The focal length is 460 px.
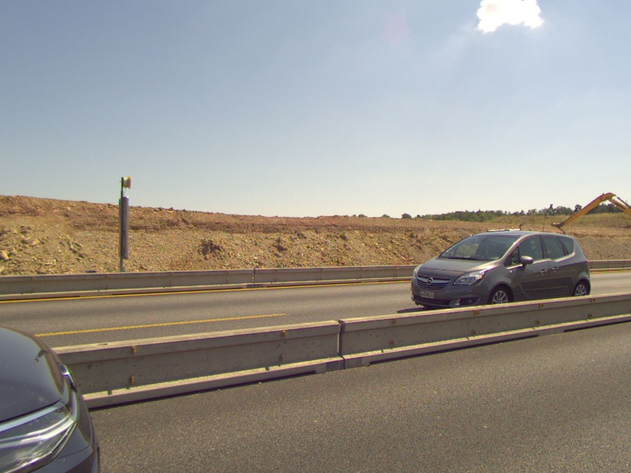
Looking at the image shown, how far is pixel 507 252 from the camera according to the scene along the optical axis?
10.5 m

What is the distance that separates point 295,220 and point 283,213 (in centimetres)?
161

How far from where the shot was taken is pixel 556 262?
9299 millimetres

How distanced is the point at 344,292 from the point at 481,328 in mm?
4676

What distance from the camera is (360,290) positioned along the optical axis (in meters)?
11.4

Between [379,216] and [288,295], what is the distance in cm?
4504

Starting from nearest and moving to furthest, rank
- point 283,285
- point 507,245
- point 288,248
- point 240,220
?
1. point 507,245
2. point 283,285
3. point 288,248
4. point 240,220

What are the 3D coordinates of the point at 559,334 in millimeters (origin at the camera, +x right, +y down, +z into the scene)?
(3634, 1409, 7071)

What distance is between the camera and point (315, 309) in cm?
872

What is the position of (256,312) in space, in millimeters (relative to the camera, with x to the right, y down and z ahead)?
(-1072, 1314, 8250)

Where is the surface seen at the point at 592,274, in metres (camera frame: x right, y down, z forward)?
(5.88, 0.78, 10.11)

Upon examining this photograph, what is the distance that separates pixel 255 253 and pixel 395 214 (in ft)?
145

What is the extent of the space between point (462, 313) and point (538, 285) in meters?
3.56

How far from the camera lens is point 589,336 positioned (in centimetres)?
696

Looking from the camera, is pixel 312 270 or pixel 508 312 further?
pixel 312 270

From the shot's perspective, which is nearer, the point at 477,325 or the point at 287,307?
the point at 477,325

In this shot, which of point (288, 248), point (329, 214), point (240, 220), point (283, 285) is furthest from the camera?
point (329, 214)

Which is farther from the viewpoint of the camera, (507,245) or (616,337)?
(507,245)

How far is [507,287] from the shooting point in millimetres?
8622

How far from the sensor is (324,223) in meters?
48.5

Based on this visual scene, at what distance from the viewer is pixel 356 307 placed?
29.9ft

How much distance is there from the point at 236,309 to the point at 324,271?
550cm

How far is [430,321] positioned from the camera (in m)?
6.03
